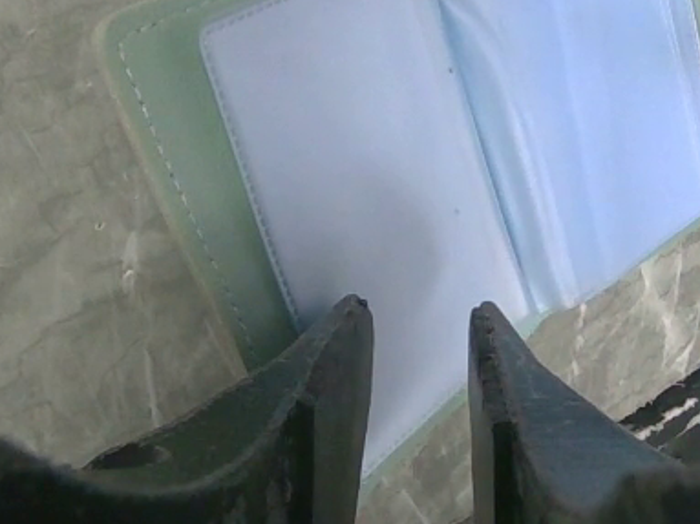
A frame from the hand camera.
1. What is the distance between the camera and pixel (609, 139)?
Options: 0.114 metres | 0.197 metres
0.197 metres
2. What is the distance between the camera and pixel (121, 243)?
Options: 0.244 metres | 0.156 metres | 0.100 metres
0.156 metres
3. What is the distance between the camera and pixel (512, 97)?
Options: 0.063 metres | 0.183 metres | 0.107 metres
0.183 metres
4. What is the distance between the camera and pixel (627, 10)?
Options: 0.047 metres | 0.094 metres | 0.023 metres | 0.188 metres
0.188 metres
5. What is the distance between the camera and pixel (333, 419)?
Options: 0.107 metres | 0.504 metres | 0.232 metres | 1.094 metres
0.107 metres
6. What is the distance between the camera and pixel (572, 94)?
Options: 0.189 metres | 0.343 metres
0.189 metres
